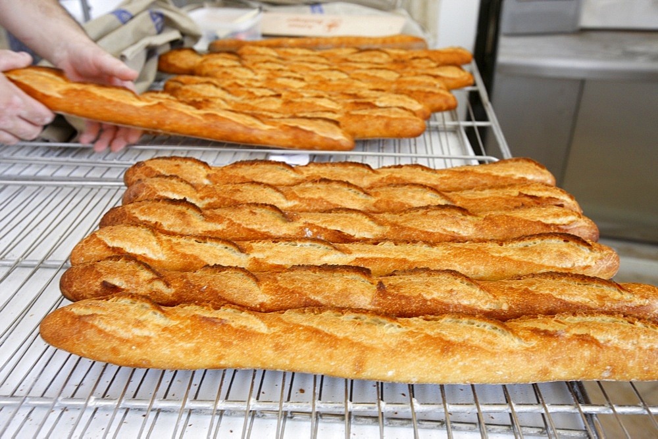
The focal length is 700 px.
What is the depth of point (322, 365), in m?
0.61
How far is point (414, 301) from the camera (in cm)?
64.7
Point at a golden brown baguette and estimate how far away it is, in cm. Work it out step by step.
Pixel: (354, 252)
Edge pixels: (74, 248), (615, 260)
Apparent size = √((615 - 74)² + (260 - 248)²) = 541 px
Real size ≈ 54.0 cm
Distance from the camera = focal length · real size / apparent size = 700 · 54.0 / 541 = 69.9 cm
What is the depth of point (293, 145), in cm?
91.7
